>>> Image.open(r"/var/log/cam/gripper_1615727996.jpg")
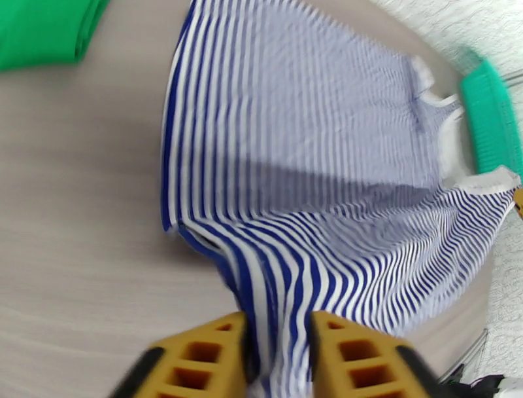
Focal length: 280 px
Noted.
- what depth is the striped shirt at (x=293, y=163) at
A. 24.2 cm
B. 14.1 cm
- A.
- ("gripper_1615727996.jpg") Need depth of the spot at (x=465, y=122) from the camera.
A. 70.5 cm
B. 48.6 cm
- B.
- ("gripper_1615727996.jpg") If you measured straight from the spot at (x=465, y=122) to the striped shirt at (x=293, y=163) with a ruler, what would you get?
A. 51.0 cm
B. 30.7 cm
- A.
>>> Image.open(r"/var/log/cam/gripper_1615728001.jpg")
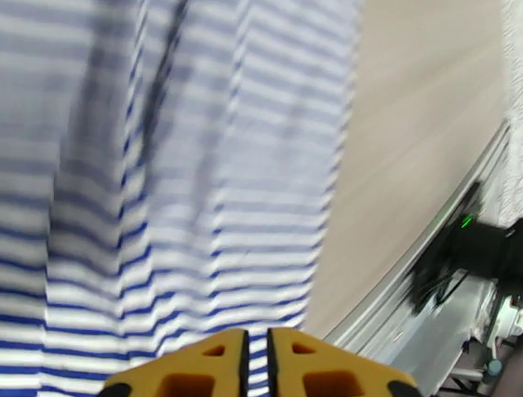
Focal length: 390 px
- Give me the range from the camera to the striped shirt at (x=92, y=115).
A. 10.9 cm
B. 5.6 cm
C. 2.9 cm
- A.
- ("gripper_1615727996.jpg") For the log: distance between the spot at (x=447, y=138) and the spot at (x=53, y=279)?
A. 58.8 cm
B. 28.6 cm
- A.
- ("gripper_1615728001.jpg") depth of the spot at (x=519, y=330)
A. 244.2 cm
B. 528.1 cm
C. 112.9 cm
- C.
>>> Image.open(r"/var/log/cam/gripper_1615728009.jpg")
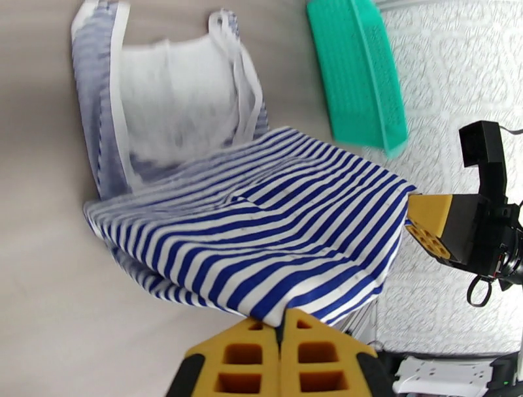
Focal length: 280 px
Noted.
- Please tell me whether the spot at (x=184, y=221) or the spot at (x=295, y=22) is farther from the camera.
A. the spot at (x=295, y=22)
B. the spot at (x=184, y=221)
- A.
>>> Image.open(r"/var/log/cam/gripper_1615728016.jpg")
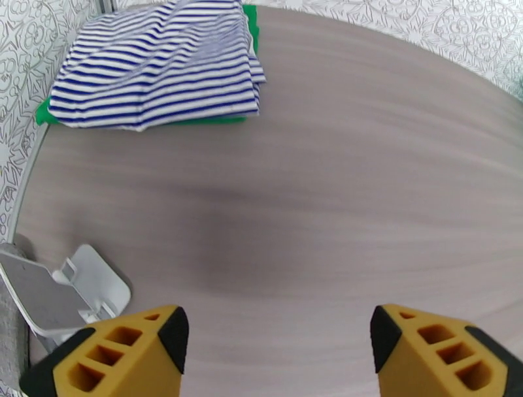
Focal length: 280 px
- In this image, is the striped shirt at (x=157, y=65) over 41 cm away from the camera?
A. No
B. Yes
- A.
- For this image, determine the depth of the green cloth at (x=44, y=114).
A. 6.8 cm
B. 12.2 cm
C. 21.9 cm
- C.
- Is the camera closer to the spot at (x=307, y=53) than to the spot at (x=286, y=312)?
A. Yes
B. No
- B.
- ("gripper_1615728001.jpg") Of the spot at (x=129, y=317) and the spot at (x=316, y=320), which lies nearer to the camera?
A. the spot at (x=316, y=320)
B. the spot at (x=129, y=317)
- B.
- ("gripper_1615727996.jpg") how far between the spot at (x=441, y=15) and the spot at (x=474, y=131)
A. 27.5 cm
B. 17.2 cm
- A.
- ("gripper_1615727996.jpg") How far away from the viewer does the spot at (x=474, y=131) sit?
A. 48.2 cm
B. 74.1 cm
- A.
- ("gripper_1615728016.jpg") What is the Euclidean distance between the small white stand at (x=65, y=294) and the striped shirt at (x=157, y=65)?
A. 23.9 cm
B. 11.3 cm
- A.
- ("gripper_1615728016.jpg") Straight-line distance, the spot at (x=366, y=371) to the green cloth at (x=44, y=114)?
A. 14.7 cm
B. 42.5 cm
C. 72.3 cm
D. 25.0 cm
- B.
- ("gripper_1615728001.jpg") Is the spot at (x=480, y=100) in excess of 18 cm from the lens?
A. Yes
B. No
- A.
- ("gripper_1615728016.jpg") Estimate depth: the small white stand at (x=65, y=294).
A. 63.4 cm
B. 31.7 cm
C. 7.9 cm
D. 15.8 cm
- D.
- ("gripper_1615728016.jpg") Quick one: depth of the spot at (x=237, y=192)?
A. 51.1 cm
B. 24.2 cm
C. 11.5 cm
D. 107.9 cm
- B.
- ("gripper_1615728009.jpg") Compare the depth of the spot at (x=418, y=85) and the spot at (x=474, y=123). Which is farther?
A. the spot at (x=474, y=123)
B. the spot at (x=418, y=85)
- B.
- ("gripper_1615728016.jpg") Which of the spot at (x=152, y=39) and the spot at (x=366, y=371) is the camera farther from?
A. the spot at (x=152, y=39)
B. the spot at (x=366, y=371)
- A.
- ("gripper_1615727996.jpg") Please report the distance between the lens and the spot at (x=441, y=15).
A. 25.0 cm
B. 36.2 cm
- B.
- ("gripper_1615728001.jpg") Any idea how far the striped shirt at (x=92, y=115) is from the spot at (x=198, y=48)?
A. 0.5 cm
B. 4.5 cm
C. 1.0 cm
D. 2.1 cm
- B.
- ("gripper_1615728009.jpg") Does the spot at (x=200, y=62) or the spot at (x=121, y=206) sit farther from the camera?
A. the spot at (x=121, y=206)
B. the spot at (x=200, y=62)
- B.
